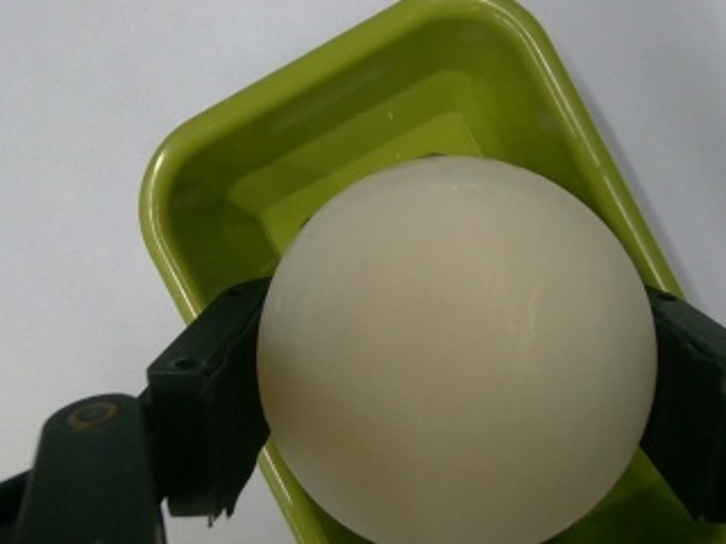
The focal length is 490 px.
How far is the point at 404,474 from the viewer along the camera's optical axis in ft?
0.232

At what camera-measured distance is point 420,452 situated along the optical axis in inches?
2.75

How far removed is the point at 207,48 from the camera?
0.139 meters

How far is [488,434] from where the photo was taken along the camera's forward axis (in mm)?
68

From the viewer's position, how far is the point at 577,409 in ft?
0.223

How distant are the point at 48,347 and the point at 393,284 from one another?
0.410ft

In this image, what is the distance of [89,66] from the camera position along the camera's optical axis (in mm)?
144

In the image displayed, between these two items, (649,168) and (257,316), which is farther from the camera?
(649,168)

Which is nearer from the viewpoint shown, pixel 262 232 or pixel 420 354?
pixel 420 354

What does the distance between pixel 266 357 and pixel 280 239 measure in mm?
56

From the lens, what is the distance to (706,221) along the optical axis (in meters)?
0.120

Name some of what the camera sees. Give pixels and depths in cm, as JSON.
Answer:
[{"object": "smooth cream-white ball", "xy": [454, 354], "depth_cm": 6.8}, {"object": "lime-green tray", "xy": [196, 191], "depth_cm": 11.1}]

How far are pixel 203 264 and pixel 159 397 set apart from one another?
49mm

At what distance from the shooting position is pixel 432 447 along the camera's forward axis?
6.9cm

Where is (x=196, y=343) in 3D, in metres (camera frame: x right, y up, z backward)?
(-0.024, -0.010, -0.072)

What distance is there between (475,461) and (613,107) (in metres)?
0.100

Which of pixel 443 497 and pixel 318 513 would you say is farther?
pixel 318 513

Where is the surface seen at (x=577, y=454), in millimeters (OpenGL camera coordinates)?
(31, -26, -69)
